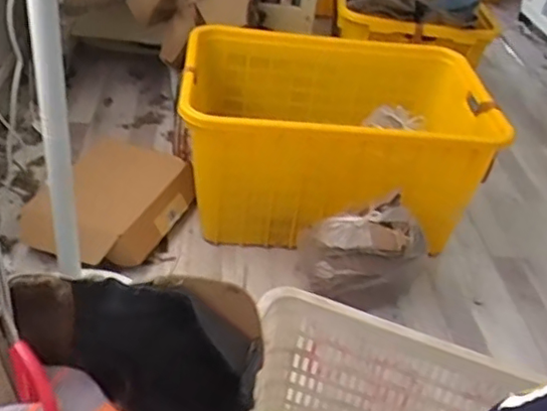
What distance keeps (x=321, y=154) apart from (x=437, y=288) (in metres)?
0.454

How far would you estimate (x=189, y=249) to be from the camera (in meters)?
1.586

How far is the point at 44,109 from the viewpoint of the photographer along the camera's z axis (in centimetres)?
99.1

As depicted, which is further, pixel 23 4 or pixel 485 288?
pixel 485 288

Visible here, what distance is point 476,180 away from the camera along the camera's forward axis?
140.3 cm

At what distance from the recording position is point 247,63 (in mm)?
1751

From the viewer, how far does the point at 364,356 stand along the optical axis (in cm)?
101.1

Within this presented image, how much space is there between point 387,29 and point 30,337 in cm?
160.5

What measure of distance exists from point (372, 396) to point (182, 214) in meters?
0.773

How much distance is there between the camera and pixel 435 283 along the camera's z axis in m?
1.506

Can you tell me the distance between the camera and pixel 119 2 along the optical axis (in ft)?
6.232

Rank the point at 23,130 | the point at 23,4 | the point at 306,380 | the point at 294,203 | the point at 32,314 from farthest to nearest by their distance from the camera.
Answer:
1. the point at 23,130
2. the point at 294,203
3. the point at 306,380
4. the point at 23,4
5. the point at 32,314

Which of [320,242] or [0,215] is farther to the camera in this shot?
[0,215]

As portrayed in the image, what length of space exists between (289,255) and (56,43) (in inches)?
30.13

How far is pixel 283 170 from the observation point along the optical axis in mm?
1406

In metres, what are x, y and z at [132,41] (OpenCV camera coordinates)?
(-0.465, -0.538, 2.057)

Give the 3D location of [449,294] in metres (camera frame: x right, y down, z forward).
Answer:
(0.428, 0.216, 1.489)

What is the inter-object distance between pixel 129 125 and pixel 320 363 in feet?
4.015

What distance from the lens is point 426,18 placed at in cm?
178.1

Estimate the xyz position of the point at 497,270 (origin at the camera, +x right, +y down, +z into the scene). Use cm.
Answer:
(58.3, 16.9, 159.6)

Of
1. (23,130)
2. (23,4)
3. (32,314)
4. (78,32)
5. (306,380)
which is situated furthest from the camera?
(78,32)

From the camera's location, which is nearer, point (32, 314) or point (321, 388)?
point (32, 314)

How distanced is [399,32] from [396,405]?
1.161 m
